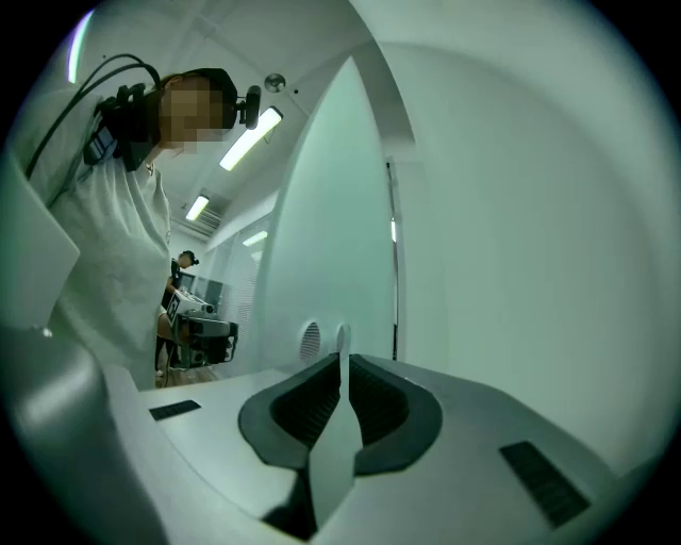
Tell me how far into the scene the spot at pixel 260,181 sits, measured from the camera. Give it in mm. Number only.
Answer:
2681
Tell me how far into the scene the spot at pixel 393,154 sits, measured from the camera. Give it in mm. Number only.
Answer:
1124
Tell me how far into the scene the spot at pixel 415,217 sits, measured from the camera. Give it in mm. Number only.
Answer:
894
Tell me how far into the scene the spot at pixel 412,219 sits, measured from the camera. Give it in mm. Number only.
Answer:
902
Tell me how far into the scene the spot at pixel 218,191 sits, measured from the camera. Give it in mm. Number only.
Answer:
3131
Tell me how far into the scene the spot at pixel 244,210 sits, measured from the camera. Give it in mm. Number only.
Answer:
2664
